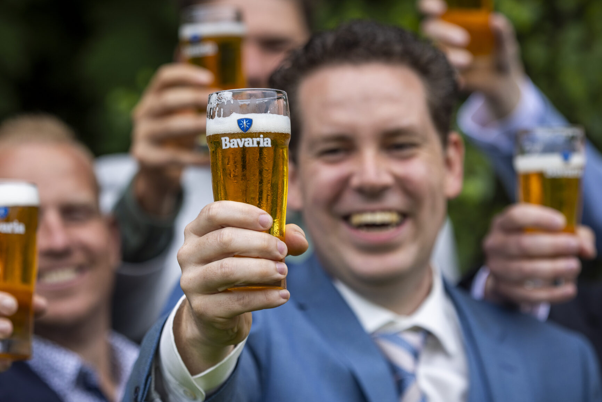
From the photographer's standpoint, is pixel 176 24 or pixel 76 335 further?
pixel 176 24

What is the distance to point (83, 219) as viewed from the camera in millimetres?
3575

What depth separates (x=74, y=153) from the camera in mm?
3687

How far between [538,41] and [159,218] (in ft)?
10.6

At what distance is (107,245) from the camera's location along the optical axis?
3.63 metres

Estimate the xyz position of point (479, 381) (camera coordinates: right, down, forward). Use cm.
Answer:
(51, 52, 274)

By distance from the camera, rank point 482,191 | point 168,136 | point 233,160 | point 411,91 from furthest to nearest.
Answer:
1. point 482,191
2. point 168,136
3. point 411,91
4. point 233,160

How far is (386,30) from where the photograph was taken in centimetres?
295

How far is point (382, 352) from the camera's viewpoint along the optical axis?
8.86ft

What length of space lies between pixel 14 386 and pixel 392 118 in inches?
59.1

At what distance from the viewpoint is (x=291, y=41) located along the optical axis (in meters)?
4.21

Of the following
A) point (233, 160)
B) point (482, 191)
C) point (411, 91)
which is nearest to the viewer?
point (233, 160)

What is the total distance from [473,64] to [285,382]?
5.68 feet

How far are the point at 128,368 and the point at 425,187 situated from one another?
1.56 meters

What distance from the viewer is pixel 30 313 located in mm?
2556

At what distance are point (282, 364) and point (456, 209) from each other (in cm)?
335

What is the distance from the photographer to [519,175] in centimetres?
308

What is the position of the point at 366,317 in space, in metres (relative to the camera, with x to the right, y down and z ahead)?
(0.19, 0.34, 2.73)

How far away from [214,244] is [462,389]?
1.27 m

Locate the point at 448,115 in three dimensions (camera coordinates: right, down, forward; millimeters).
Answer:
(462, -268, 2962)

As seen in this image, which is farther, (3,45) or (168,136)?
(3,45)

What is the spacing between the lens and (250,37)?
4.12m

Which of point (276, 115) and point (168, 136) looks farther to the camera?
point (168, 136)
